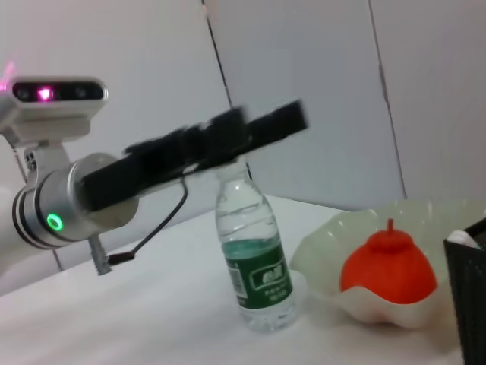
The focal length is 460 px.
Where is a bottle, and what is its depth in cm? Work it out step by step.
Pixel: (254, 263)
Endpoints: (223, 254), (280, 238)
Size in the image = √((280 - 223)² + (254 - 238)²) = 59 px
Actual size ≈ 5.8 cm
Depth = focal length · actual size / size in the image = 460 · 5.8 / 59 = 45.2 cm
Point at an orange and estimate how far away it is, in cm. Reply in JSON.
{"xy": [389, 268], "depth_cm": 41.0}
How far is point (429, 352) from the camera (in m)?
0.373
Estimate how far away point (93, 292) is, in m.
0.683
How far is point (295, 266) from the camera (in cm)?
46.4
